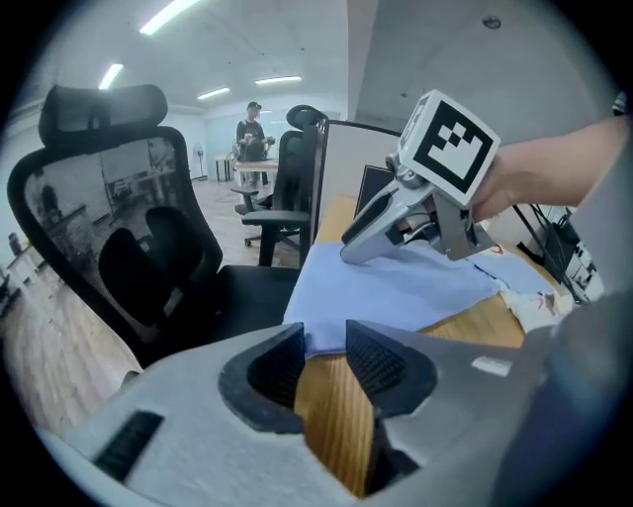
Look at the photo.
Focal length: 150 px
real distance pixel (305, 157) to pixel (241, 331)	68.3 centimetres
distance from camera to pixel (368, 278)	16.7 centimetres
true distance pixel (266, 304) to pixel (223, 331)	15.9 centimetres
